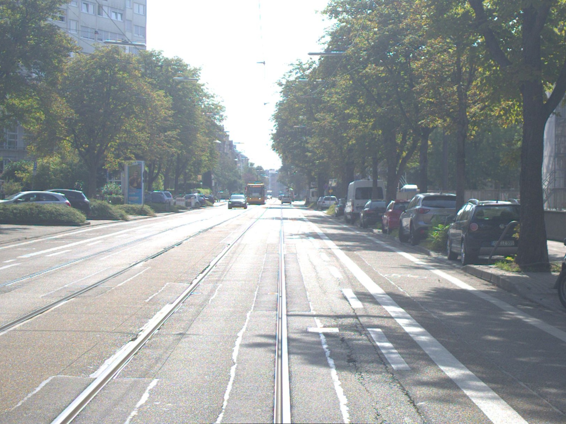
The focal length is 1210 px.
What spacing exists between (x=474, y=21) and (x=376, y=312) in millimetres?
10969

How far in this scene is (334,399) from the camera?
9.18 meters

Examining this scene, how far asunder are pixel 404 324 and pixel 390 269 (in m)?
11.0

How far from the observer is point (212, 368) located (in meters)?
10.7

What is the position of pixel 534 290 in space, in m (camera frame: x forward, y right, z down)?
(20.43, 4.24, 1.32)

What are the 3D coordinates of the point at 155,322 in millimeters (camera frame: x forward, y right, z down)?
(14646, -1537, 1323)

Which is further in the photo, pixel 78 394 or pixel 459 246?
pixel 459 246

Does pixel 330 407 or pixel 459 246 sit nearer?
pixel 330 407

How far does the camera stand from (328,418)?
8468mm

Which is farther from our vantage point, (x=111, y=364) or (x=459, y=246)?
(x=459, y=246)

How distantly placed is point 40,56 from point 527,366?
40593 mm

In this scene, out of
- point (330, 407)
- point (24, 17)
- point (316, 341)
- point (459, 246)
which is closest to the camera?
point (330, 407)

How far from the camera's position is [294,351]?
39.0 feet

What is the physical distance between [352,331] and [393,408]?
15.4ft

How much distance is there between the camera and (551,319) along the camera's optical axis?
1641cm

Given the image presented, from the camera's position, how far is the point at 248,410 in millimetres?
8740

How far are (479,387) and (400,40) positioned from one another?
111 ft

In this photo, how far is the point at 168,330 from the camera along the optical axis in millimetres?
13629

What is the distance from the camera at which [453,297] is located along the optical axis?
19.3 metres

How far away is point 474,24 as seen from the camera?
25076mm

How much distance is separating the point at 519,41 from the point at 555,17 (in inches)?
104

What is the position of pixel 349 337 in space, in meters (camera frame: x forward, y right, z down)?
(13.21, 0.72, 1.37)

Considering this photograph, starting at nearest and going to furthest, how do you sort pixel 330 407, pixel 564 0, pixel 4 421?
pixel 4 421 < pixel 330 407 < pixel 564 0
